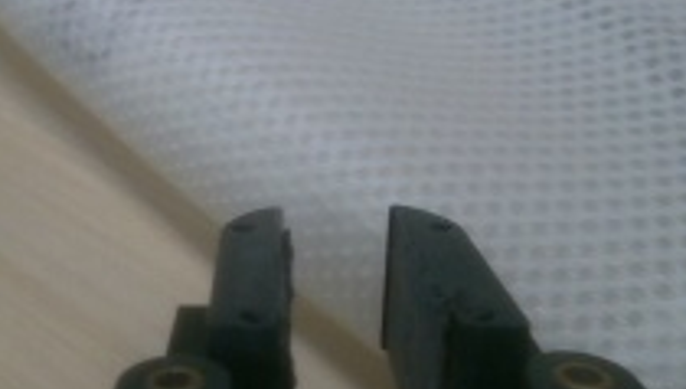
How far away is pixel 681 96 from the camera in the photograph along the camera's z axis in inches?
6.64

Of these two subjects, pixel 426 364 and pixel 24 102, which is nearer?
pixel 426 364

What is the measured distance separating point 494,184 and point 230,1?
0.264 ft

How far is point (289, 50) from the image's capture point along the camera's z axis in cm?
17.0

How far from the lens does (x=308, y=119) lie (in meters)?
0.155

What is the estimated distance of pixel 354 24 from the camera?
0.588 feet

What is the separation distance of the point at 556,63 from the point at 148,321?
11.4 centimetres

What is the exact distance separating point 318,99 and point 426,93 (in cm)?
2.6

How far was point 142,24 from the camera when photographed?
170mm

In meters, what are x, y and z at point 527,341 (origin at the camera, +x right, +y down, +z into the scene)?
(0.019, 0.015, 0.076)

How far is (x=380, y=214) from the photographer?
139mm

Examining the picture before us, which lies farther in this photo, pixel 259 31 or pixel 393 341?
pixel 259 31

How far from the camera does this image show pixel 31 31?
17.8 cm

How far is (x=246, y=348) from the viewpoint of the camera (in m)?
0.074

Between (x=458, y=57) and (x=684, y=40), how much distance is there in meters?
0.053

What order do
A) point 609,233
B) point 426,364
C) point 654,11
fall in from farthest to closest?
point 654,11
point 609,233
point 426,364

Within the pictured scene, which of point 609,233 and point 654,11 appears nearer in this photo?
point 609,233

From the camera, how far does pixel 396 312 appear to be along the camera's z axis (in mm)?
95

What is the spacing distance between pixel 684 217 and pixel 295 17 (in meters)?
0.097

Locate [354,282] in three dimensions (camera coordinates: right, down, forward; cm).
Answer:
(0.2, 1.7, 13.8)

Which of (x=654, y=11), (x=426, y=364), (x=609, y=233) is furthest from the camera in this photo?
(x=654, y=11)

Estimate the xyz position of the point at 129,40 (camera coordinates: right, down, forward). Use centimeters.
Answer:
(-5.2, -3.7, 16.8)
